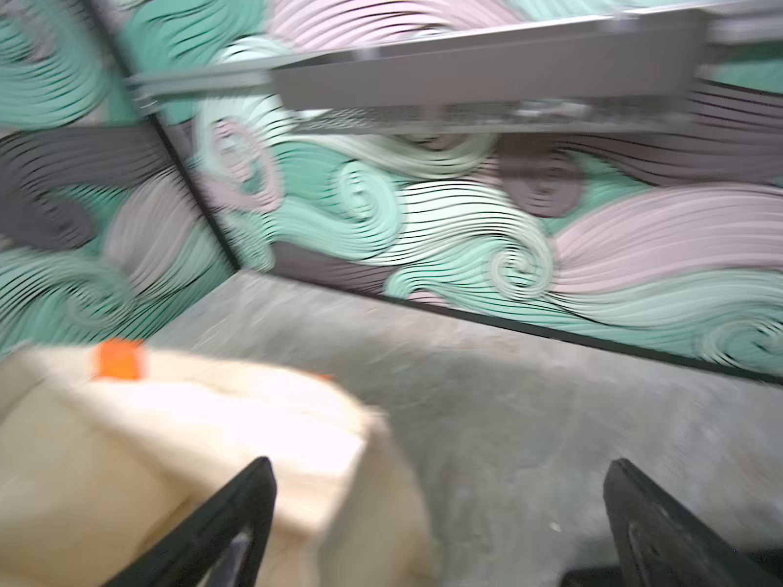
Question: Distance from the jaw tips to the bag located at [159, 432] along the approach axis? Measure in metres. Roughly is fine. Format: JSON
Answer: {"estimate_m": 0.12}

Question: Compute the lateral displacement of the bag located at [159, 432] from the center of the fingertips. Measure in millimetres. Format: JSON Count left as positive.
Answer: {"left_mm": 211}

